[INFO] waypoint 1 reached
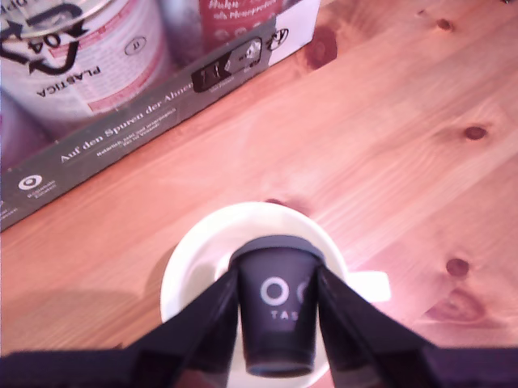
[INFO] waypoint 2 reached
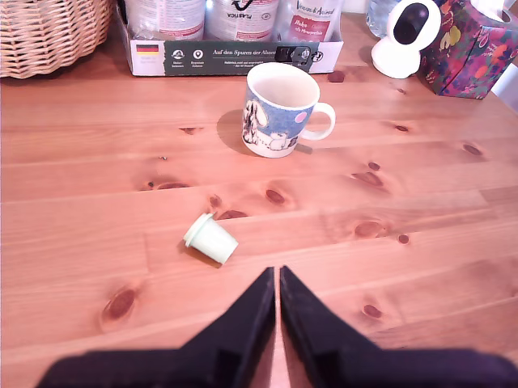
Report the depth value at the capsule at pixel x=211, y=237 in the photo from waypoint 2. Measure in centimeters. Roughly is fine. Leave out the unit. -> 33
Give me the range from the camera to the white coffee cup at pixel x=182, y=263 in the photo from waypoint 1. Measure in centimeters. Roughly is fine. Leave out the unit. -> 16
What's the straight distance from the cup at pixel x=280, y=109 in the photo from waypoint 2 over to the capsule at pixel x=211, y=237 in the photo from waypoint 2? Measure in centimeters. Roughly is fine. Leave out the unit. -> 15
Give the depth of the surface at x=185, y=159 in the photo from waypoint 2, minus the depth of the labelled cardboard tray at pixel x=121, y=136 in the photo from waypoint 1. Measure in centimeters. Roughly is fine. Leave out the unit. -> 18
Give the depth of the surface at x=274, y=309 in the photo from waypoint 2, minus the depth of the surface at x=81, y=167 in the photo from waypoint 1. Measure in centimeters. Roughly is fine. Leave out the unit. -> -11
